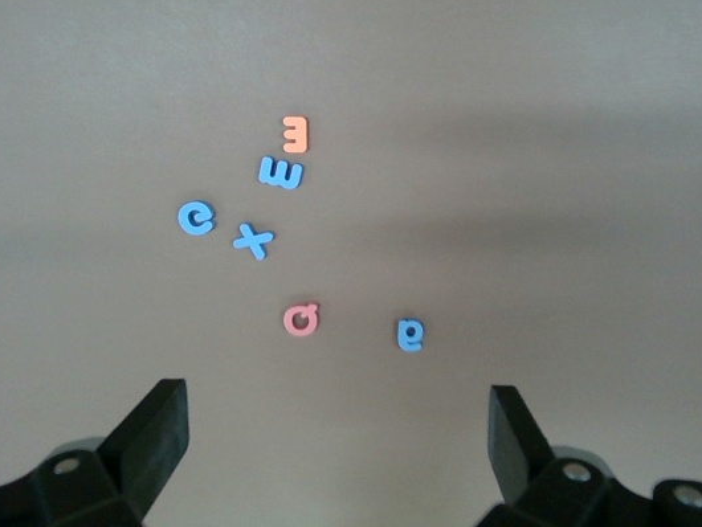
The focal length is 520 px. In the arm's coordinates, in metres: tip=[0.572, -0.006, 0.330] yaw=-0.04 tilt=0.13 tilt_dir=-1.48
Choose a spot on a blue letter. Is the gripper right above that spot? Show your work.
Blue letter: pixel (280, 179)
Spot straight below the gripper: (354, 207)
Offset right in the picture ≈ -0.067 m
Offset up in the picture ≈ 0.029 m
Picture right, in the arm's axes = (cos(yaw), sin(yaw)) = (cos(-0.04), sin(-0.04)) = (0.999, -0.040)
Picture up, in the arm's axes = (-sin(yaw), cos(yaw)) = (0.040, 0.999)
Move = offset right · picture right + offset up · picture up = -0.067 · (0.999, -0.040) + 0.029 · (0.040, 0.999) = (-0.066, 0.032) m
Goal = tip + move = (0.572, -0.006) + (-0.066, 0.032) = (0.506, 0.026) m
Distance to move = √((-0.066)² + 0.032²) = 0.073 m
Lined up (within 0.02 m)? 0.073 ≥ 0.02, so no
